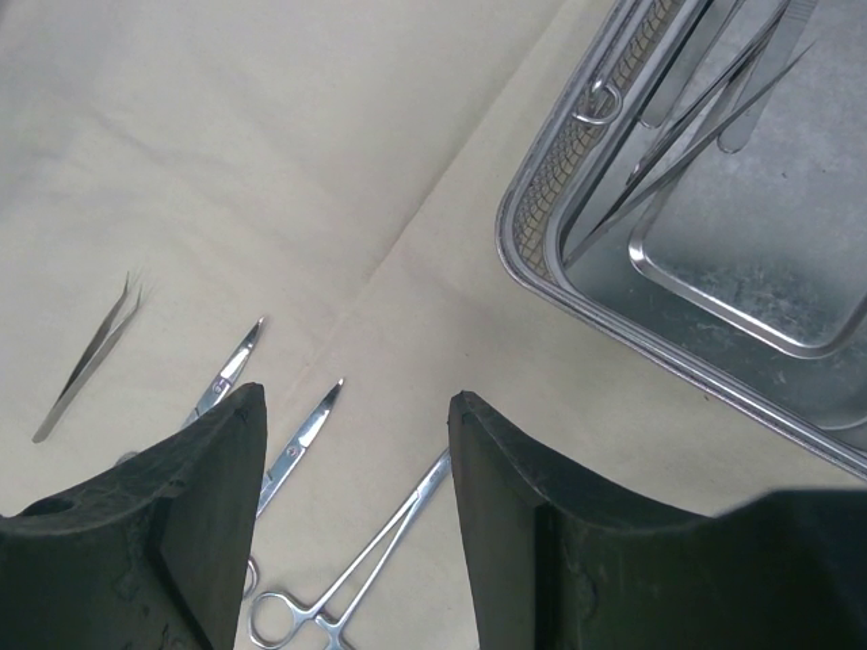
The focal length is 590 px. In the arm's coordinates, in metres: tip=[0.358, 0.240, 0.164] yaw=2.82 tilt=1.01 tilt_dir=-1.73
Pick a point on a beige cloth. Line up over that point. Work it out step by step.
Beige cloth: pixel (252, 149)
Spot straight below the gripper: (434, 400)
Gap right in the picture: about -0.098 m
Gap up in the picture: about 0.138 m
Picture right, in the arm's axes = (cos(yaw), sin(yaw)) = (cos(2.82), sin(2.82)) = (-0.949, 0.316)
Picture up, in the arm's axes = (-sin(yaw), cos(yaw)) = (-0.316, -0.949)
Move = gap right * picture right + gap up * picture up = -0.098 * (-0.949, 0.316) + 0.138 * (-0.316, -0.949) = (0.049, -0.162) m
Goal = tip + move = (0.358, 0.240) + (0.049, -0.162) = (0.407, 0.078) m
Length of the move = sqrt(0.049^2 + (-0.162)^2) = 0.169 m
Lined up before moving (within 0.02 m)? 0.169 >= 0.02, so no
